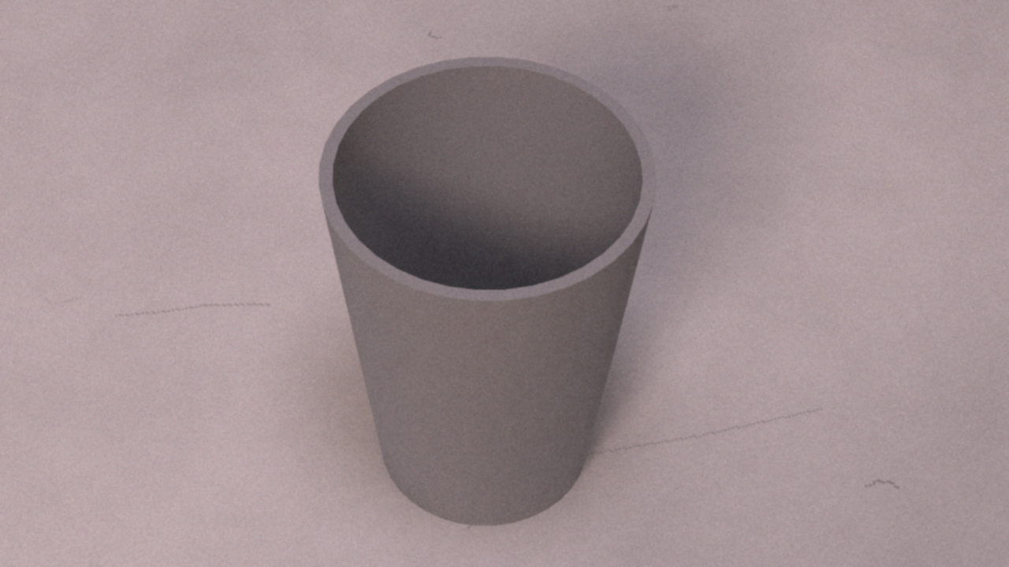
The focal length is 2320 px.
Estimate, in the real 3D scene, the distance from the cup located at 486,219 to the surface at 484,425.
A. 13 cm
B. 3 cm
C. 6 cm
=> C
Kindly provide the distance between the surface at 906,375 and the surface at 465,226.
A. 7 cm
B. 12 cm
=> B
the depth at the surface at 562,247?
A. 29 cm
B. 8 cm
C. 55 cm
D. 15 cm
=> C
What's the depth of the cup located at 486,219 in this frame?
A. 55 cm
B. 27 cm
=> A
Distance between the surface at 579,188 and the surface at 562,247 please
A. 4 cm
B. 2 cm
=> B
How far is the surface at 53,370 from the surface at 397,229?
A. 18 cm
B. 10 cm
=> B
